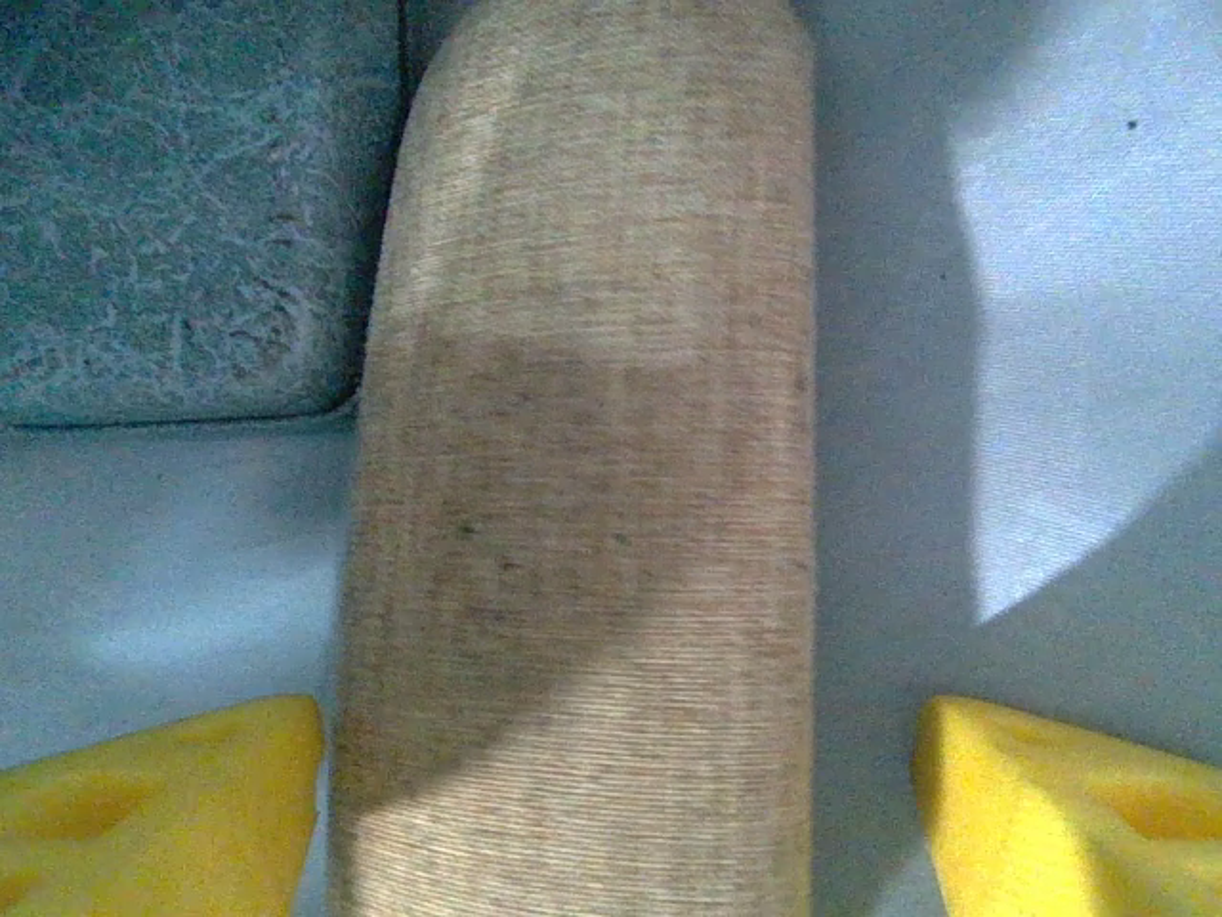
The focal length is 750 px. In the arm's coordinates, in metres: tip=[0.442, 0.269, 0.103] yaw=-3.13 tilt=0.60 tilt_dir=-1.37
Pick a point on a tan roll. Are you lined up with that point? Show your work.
Tan roll: at (592, 381)
Where the gripper would land, going straight down: (621, 733)
Gap right in the picture: about -0.001 m
Gap up in the picture: about 0.041 m
Picture right, in the arm's axes = (cos(yaw), sin(yaw)) = (cos(-3.13), sin(-3.13)) = (-1.000, -0.012)
Picture up, in the arm's axes = (-sin(yaw), cos(yaw)) = (0.012, -1.000)
Move = gap right * picture right + gap up * picture up = -0.001 * (-1.000, -0.012) + 0.041 * (0.012, -1.000) = (0.001, -0.041) m
New position = tip + move = (0.442, 0.269) + (0.001, -0.041) = (0.443, 0.228) m
Distance to move = sqrt(0.001^2 + (-0.041)^2) = 0.041 m
Lined up (within 0.02 m)? 0.041 >= 0.02, so no
